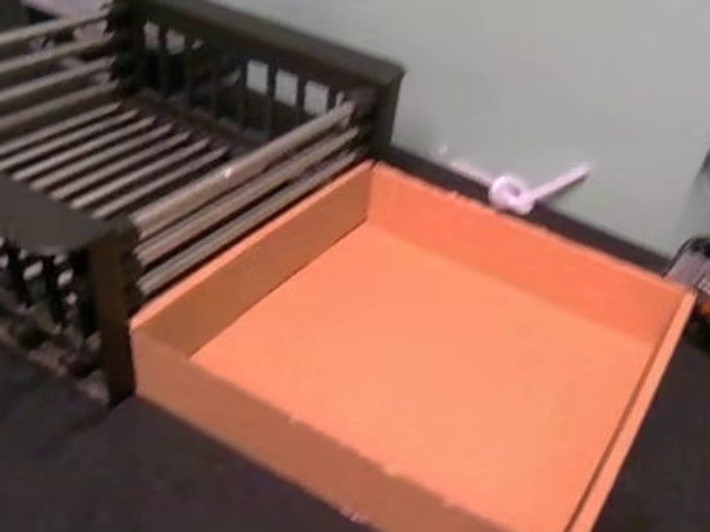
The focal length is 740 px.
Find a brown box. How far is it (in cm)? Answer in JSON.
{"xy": [442, 365], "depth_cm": 36.8}
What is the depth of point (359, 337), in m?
0.377
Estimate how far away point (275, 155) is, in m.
0.358
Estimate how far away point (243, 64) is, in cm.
46.1
